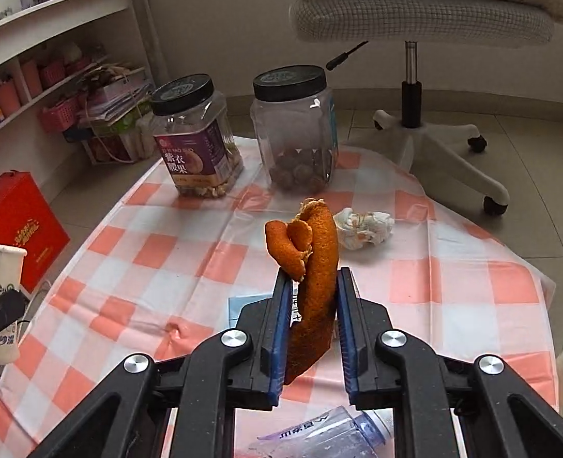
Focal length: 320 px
less depth (point (236,164) vs point (387,88)): point (236,164)
point (103,310) distance from viewpoint: 35.0 centimetres
depth reading for point (494,93): 95.8 centimetres
point (494,93)–point (184,327) distance: 128.7 centimetres
point (330,30) z-depth: 37.1 centimetres
depth of point (496,327): 24.0 centimetres
straight-line distance point (103,310) to point (330,30): 47.4 centimetres
